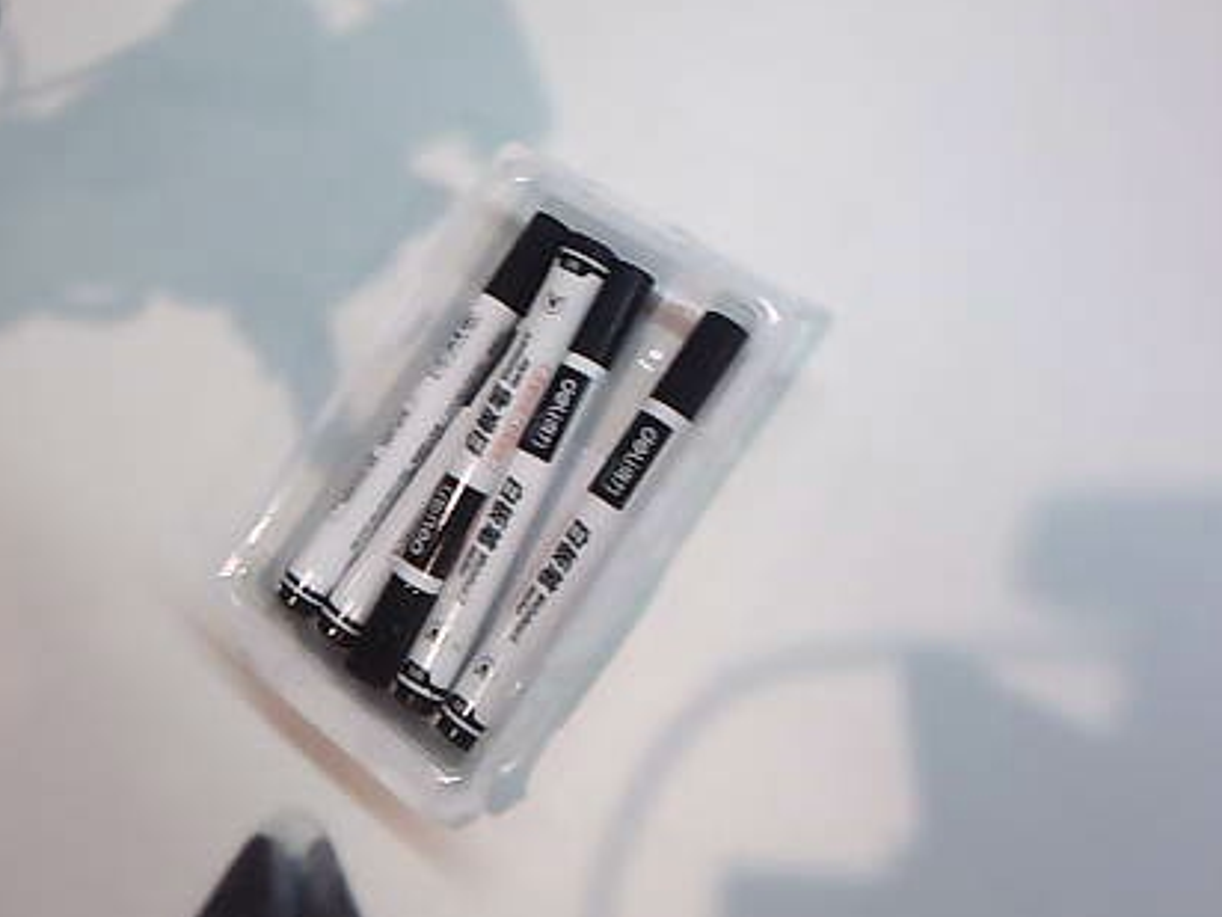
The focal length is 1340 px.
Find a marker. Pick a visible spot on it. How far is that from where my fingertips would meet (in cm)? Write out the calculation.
Where the fingertips would meet: at (288, 841), depth: about 9.6 cm
Marker: at (526, 624), depth: about 38.0 cm
Forward = object depth - fingertip depth = 38.0 - 9.6 = 28.4 cm
Right of the fingertips: about 4.0 cm
Down from the fingertips: about 5.0 cm
Distance = sqrt(forward^2 + right^2 + down^2) = sqrt(28.4^2 + 4.0^2 + 5.0^2) = 29.1 cm
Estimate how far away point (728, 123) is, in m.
0.421
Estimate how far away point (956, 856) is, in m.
0.346
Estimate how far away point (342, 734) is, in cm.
40.4
